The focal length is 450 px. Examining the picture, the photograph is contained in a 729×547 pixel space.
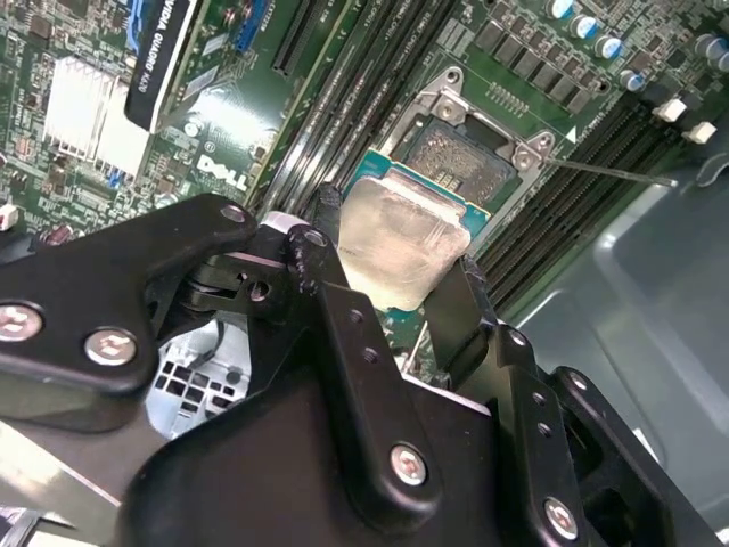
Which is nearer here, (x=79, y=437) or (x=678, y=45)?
(x=79, y=437)

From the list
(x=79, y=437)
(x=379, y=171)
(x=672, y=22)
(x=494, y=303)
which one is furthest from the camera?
(x=494, y=303)

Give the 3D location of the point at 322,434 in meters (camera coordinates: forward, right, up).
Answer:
(0.068, -0.006, -0.025)

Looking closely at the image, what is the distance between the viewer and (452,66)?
198 mm

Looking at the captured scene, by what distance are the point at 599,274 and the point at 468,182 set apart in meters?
0.09

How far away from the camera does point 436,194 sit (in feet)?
0.46

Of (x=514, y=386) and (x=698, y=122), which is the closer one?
(x=514, y=386)

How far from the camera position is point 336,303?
0.09m

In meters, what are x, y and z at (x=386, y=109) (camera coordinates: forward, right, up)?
(0.209, 0.011, 0.075)

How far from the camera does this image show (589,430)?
0.10 meters

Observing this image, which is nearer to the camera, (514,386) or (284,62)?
(514,386)

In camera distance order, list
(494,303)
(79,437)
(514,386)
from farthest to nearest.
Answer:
(494,303)
(514,386)
(79,437)

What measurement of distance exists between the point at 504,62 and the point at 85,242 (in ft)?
0.60

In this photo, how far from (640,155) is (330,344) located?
0.21 m

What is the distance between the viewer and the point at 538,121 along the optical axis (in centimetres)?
21.2

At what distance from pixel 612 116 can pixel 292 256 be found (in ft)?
0.59

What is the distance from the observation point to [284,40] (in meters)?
0.19

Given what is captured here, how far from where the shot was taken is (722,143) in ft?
0.67

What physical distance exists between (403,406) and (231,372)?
0.931 ft

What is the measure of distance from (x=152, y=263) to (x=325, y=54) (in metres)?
0.15

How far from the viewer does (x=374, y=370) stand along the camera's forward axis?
2.97 inches

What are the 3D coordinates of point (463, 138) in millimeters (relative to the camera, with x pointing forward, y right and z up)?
(214, 48, 63)

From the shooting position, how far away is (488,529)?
0.221 feet
